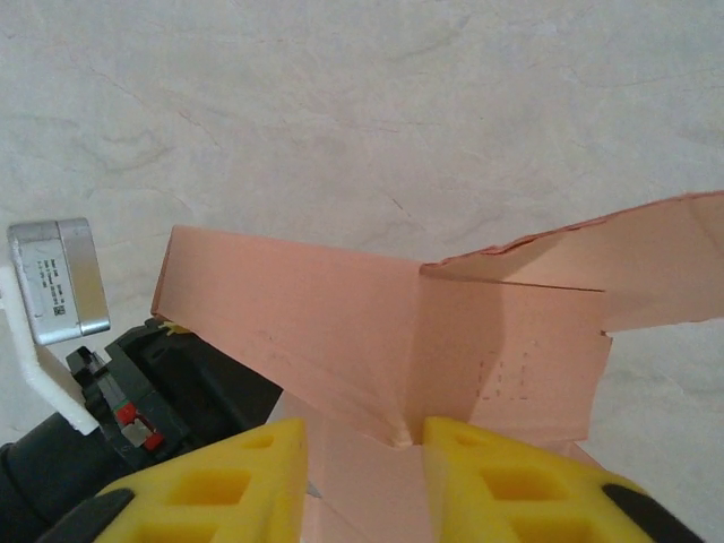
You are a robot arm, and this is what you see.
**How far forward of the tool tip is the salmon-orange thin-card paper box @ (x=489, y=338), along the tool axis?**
2 centimetres

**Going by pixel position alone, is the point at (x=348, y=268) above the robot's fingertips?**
yes

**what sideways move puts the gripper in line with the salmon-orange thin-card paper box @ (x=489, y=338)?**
right: 3 centimetres

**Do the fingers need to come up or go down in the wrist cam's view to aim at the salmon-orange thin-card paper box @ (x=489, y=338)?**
up

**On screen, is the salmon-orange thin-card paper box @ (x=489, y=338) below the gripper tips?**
no

